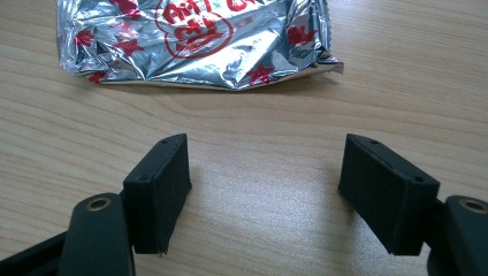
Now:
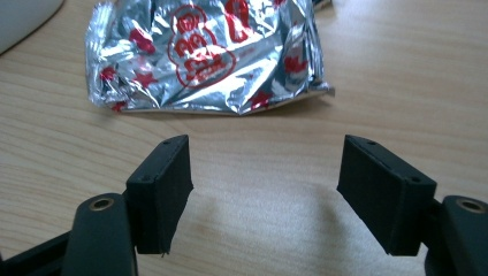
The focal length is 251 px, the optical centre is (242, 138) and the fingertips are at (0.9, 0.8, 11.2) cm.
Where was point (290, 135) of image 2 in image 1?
[293, 114]
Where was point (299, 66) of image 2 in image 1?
[305, 37]
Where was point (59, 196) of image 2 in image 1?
[23, 177]
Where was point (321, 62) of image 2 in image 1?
[329, 35]
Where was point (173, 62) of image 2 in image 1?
[161, 29]
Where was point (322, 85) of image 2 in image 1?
[330, 59]
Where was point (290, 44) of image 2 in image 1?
[295, 13]
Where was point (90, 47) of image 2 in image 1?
[63, 7]
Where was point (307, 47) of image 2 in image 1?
[315, 16]
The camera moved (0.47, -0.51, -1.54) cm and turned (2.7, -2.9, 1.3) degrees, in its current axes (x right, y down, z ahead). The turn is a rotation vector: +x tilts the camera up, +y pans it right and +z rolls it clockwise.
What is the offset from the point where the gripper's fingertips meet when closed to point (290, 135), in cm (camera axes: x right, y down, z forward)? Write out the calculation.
In image 1: (293, 114)
Lens distortion: small
With the camera's turn undone = (293, 114) rotated by (-2.7, 2.9, -1.3) degrees = (306, 124)
Shift in x = 306 - 290 = 16 px
Pixels from centre = 306 - 242 = 64 px
Depth = (focal length × move right - pixels from centre × move ahead) / shift = (251 × 0.47 - 64 × (-1.54)) / 16 = (117.97 - (-98.56)) / 16 = 216.53 / 16 = 13.5 cm
Right of the camera = (x - centre x) × depth / focal length = (290 - 242) × 13.5 / 251 = 2.6 cm
Down from the camera = (y - centre y) × depth / focal length = (135 - 138) × 13.5 / 251 = -0.2 cm
From the fingertips = (right, down, depth) - fingertips = (2.6, -0.2, 13.5) - (0.9, 0.8, 11.2) = (1.7, -1.0, 2.3) cm
Would the fingertips close on that exact spot? no
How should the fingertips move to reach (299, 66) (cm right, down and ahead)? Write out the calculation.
In image 1: (305, 37)
Lens distortion: small
With the camera's turn undone = (305, 37) rotated by (-2.7, 2.9, -1.3) degrees = (315, 48)
Shift in y = 48 - 66 = -18 px
Pixels from centre = 48 - 138 = -90 px
Depth = (focal length × move down - pixels from centre × move ahead) / shift = (251 × (-0.51) - (-90) × (-1.54)) / (-18) = (-128.01 - 138.6) / (-18) = -266.61 / (-18) = 14.8 cm
Right of the camera = (x - centre x) × depth / focal length = (299 - 242) × 14.8 / 251 = 3.4 cm
Down from the camera = (y - centre y) × depth / focal length = (66 - 138) × 14.8 / 251 = -4.2 cm
From the fingertips = (right, down, depth) - fingertips = (3.4, -4.2, 14.8) - (0.9, 0.8, 11.2) = (2.5, -5.0, 3.6) cm
Would the fingertips close on that exact spot? no
